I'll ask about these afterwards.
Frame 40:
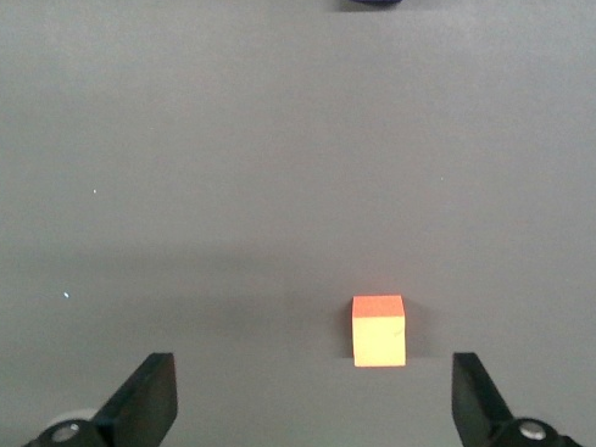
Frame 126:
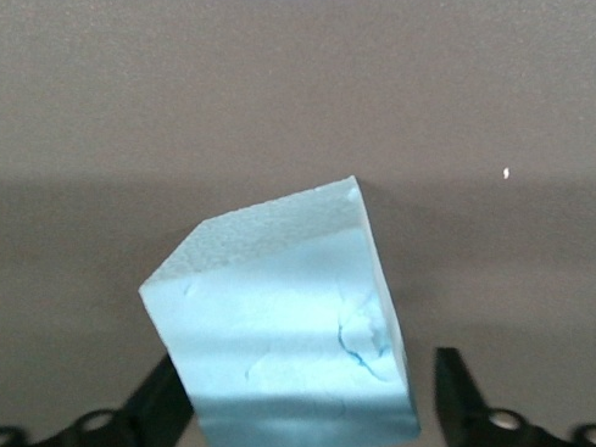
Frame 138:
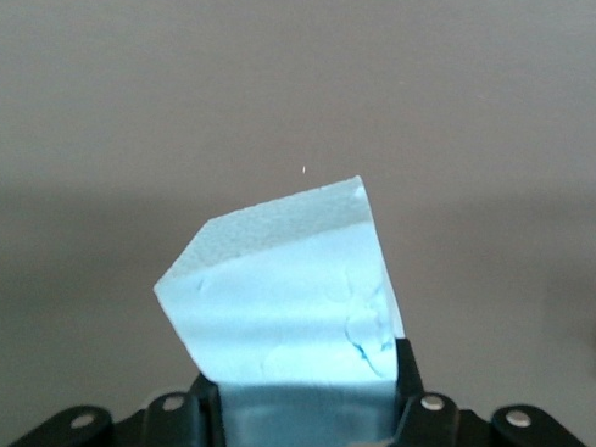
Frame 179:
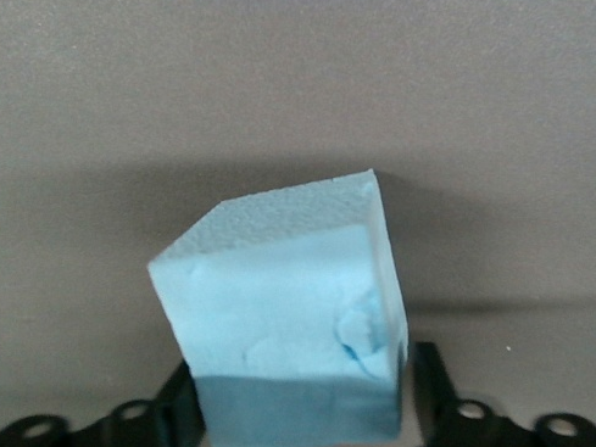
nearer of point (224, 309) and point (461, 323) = Point (224, 309)
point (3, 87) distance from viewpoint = 0.181 meters
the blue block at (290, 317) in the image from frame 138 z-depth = 0.116 meters
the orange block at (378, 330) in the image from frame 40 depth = 0.542 meters
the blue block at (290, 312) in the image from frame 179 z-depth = 0.111 meters
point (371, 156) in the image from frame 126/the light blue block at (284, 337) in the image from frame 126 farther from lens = Point (371, 156) in the image from frame 126
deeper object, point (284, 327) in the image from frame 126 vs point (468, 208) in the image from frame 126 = Point (468, 208) in the image from frame 126
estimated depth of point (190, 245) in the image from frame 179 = 0.120 meters
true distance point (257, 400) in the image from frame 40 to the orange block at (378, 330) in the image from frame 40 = 0.217 meters
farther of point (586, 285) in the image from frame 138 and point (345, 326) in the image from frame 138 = Point (586, 285) in the image from frame 138
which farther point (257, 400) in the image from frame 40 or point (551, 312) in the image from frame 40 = Point (257, 400) in the image from frame 40
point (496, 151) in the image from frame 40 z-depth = 0.530 meters
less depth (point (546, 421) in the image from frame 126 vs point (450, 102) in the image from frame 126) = Point (450, 102) in the image from frame 126
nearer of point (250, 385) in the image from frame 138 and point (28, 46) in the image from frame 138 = Point (250, 385) in the image from frame 138
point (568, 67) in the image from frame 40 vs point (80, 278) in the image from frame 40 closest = Point (568, 67) in the image from frame 40
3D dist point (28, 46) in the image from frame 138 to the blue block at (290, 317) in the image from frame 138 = 0.386 meters
